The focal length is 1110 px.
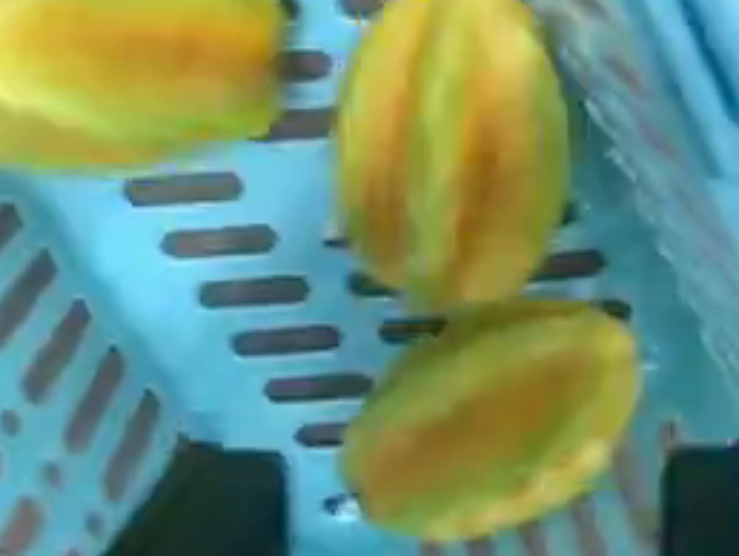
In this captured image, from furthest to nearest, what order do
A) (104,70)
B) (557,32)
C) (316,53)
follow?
(316,53), (557,32), (104,70)

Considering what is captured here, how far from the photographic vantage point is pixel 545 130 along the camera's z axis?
0.305m

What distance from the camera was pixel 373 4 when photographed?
1.166 ft

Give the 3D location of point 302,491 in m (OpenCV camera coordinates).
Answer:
(-0.023, 0.077, 0.431)

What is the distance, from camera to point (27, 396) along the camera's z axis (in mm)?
340

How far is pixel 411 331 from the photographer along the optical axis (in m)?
0.404

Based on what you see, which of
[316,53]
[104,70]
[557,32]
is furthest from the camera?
[316,53]

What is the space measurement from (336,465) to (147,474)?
0.255ft

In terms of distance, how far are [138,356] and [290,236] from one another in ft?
0.216

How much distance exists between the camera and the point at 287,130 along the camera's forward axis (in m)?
0.374

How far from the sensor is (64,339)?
366 millimetres

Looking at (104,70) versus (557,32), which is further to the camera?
(557,32)

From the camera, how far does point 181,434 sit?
0.407 m

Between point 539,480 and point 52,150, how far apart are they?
0.176 m

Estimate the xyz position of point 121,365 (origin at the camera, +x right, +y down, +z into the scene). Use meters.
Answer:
(-0.080, 0.027, 0.391)

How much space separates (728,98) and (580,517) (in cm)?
22.6

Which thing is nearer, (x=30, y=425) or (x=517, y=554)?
(x=30, y=425)

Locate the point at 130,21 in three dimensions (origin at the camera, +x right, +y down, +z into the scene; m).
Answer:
(-0.062, -0.067, 0.296)

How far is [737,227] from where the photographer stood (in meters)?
0.208

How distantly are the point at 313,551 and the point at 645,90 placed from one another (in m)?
0.267

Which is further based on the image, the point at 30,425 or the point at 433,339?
the point at 433,339

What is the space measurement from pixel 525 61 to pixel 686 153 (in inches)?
3.65

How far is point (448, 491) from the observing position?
1.204 feet
